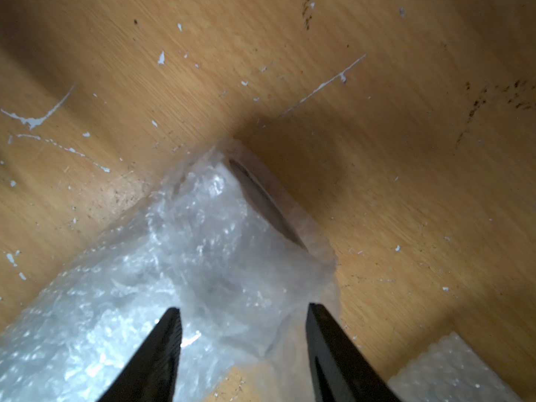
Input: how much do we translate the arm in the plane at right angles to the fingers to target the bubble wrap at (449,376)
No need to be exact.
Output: The lateral and vertical move bringing the gripper in line with the bubble wrap at (449,376) is 13 centimetres right and 8 centimetres down.
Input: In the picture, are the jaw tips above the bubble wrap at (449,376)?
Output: Yes.
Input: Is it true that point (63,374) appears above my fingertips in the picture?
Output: No.
